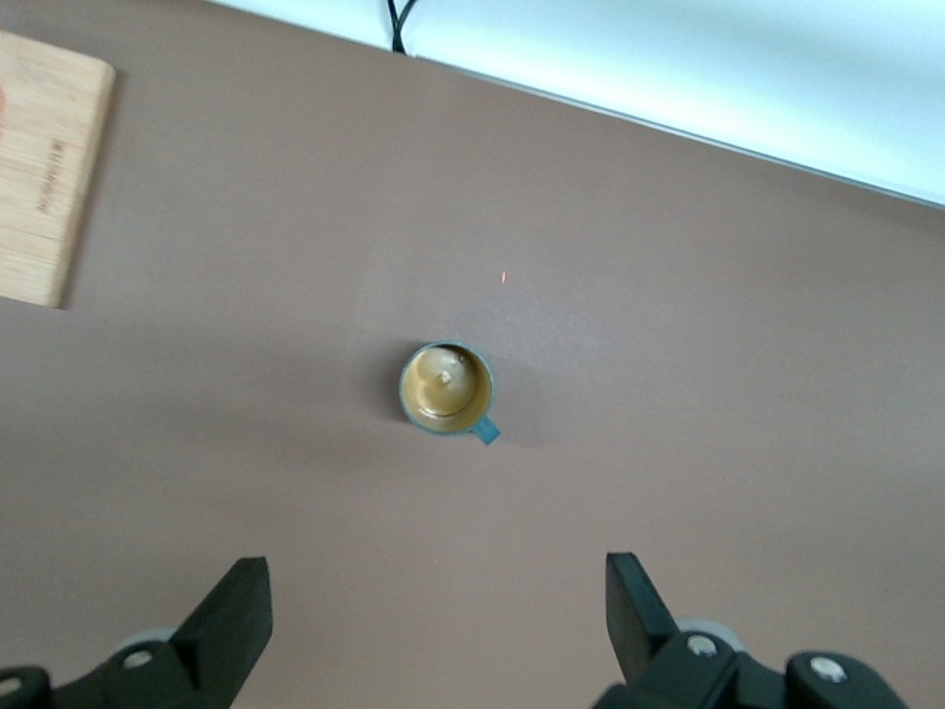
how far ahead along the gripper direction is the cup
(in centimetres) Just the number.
41.8

